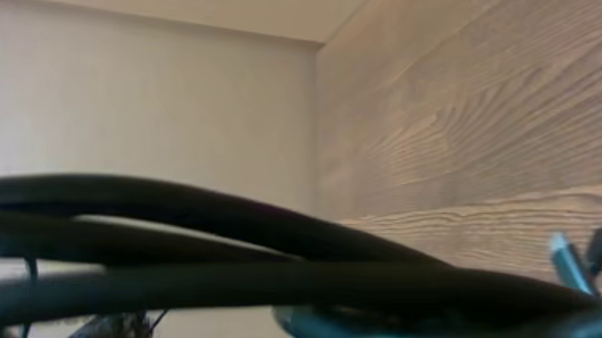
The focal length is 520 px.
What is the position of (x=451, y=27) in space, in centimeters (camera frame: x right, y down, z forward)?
(18.8, -17.7, 63.0)

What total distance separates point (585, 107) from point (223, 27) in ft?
2.745

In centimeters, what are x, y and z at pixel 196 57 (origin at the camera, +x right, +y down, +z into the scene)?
(-22.3, -23.8, 109.6)

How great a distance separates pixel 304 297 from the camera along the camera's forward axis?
8.9 cm

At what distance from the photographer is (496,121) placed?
545mm

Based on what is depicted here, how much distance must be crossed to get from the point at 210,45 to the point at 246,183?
31.0cm

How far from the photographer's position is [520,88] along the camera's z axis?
0.509 meters

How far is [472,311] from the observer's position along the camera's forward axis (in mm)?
89

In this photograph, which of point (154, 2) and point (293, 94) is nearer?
point (154, 2)

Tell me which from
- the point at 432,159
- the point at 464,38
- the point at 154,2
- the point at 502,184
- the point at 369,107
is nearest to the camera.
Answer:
the point at 502,184

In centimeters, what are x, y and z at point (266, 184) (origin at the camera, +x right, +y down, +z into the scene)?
(-7.2, 3.2, 108.5)

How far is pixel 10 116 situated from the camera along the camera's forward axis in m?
1.007

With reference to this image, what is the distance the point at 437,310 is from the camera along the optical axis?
0.089 m

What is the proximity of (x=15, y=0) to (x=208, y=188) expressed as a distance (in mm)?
548

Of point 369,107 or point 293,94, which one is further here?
point 293,94

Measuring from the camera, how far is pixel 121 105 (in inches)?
41.38

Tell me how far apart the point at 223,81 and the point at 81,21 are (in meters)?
0.314

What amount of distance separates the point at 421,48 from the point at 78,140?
697 mm

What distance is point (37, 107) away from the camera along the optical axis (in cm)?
102.0

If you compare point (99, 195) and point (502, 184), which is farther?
point (502, 184)

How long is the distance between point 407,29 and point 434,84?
0.123 meters

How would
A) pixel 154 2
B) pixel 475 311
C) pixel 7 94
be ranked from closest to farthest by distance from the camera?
pixel 475 311 → pixel 154 2 → pixel 7 94

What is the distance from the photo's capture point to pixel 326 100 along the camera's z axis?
105.4cm
